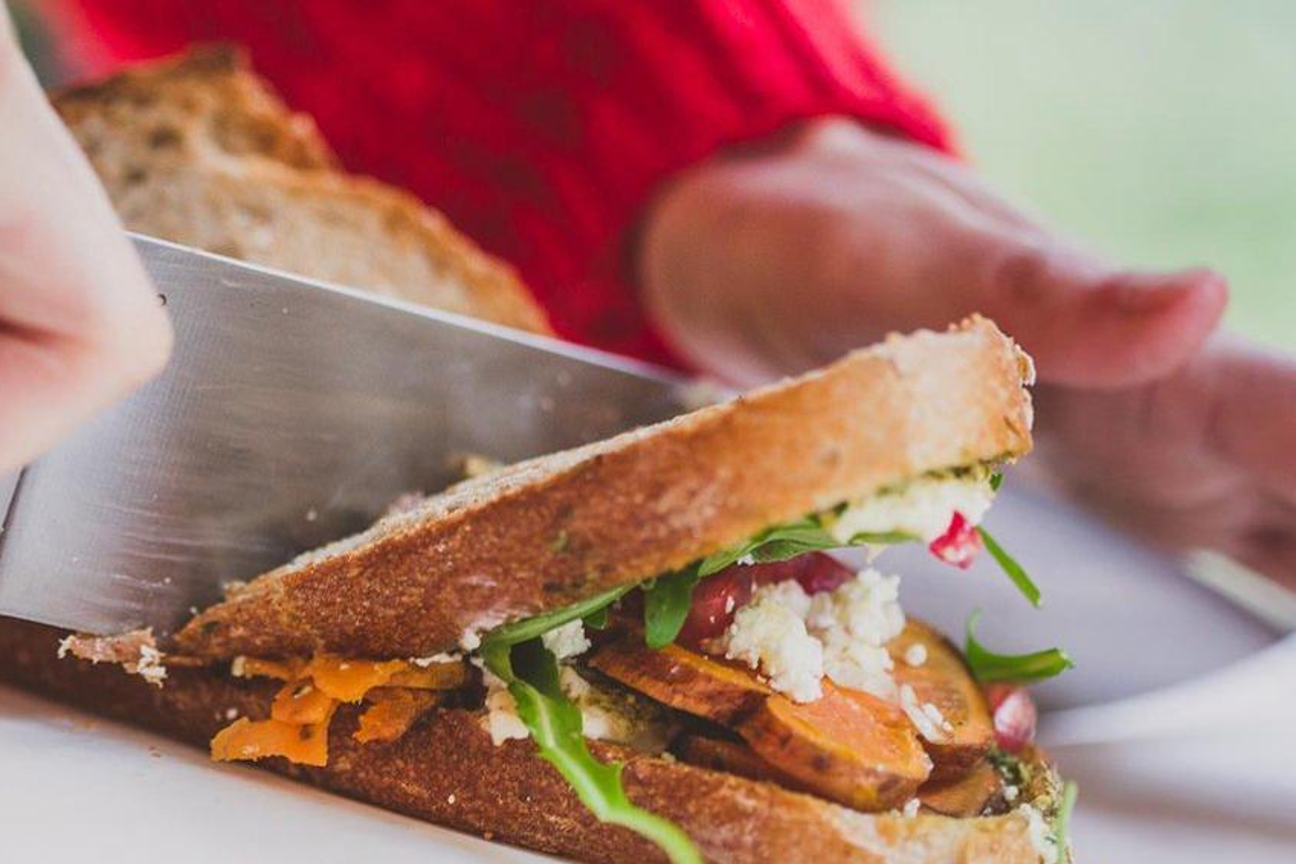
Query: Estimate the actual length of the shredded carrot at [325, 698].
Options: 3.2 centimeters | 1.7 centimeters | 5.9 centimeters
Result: 3.2 centimeters
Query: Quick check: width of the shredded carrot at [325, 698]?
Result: 1.3 centimeters
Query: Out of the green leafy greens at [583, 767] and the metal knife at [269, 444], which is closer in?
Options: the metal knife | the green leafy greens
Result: the green leafy greens
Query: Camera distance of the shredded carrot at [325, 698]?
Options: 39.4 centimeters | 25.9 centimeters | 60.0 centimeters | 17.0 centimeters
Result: 25.9 centimeters
